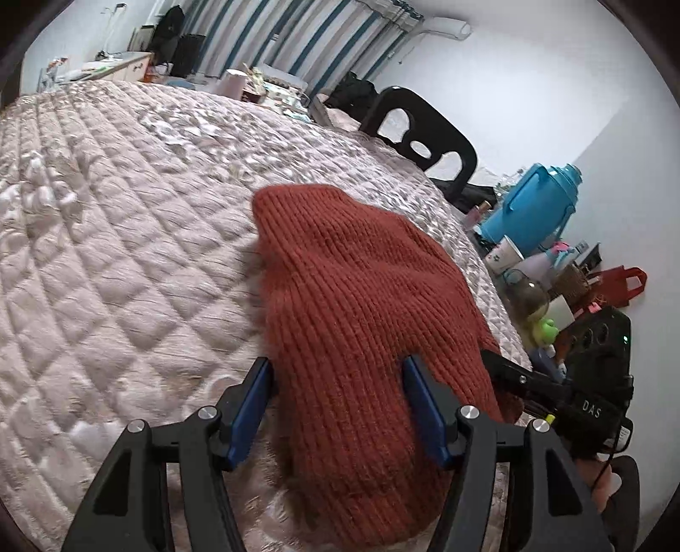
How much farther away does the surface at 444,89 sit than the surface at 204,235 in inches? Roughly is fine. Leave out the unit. 74
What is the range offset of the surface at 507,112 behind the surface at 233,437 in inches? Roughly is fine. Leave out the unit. 57
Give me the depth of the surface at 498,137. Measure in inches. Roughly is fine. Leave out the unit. 64
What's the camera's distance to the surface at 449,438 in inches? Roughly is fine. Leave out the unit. 3
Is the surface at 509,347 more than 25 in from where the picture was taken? no
